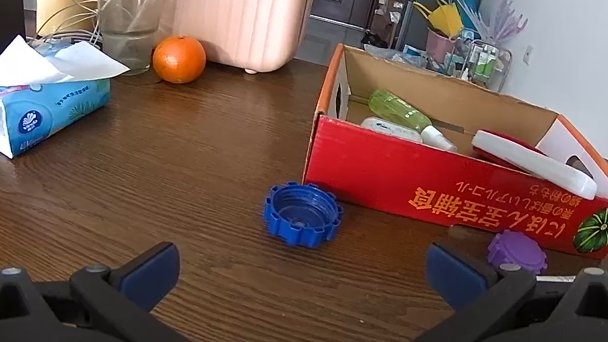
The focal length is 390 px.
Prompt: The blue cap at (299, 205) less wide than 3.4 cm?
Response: No.

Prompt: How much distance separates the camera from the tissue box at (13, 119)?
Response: 24.6 cm.

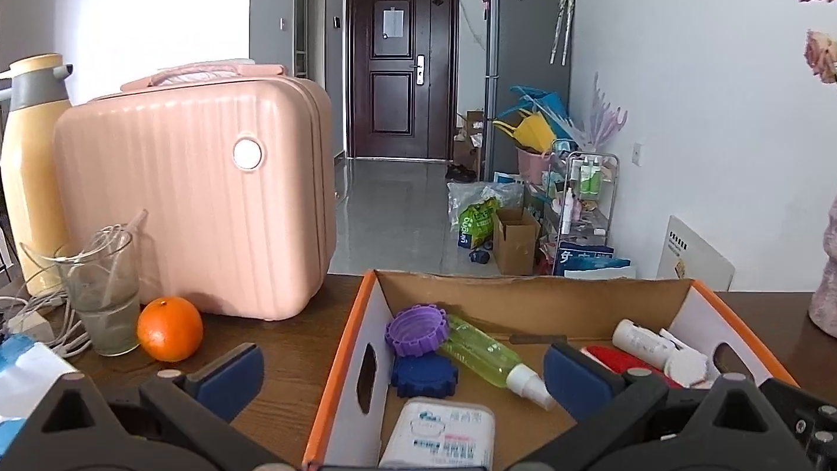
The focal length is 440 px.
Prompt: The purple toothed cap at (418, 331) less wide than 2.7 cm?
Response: No.

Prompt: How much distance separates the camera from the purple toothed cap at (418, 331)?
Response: 35.9 cm.

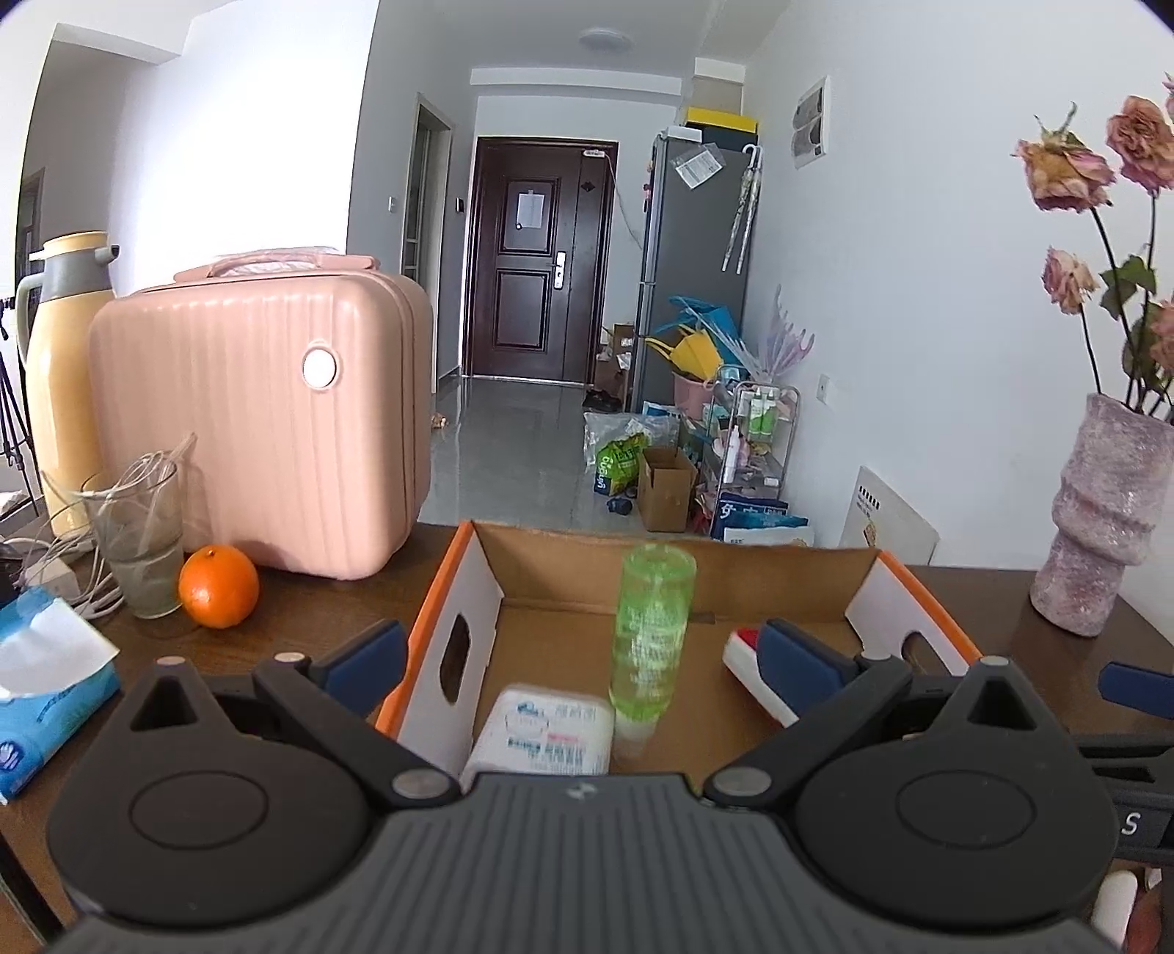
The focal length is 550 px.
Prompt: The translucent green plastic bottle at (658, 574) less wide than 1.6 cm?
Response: No.

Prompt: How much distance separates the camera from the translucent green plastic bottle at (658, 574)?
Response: 22.5 cm.

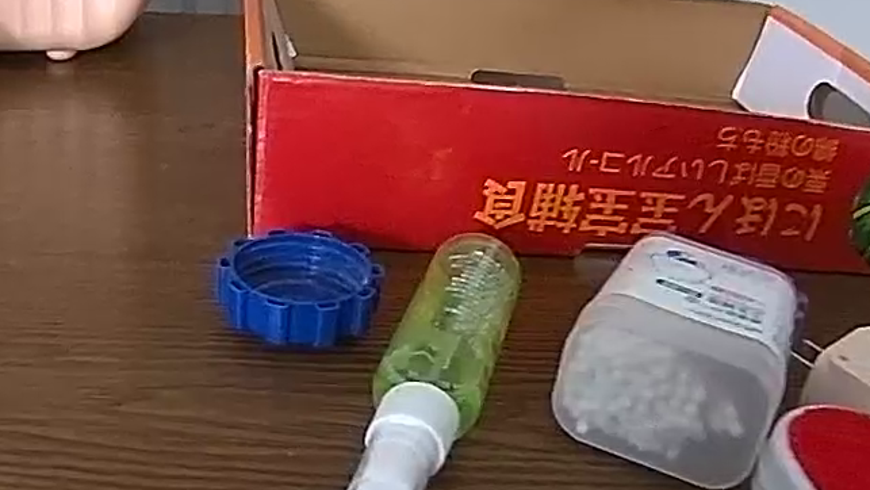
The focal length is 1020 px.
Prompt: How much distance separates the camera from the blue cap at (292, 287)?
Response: 34.6 cm.

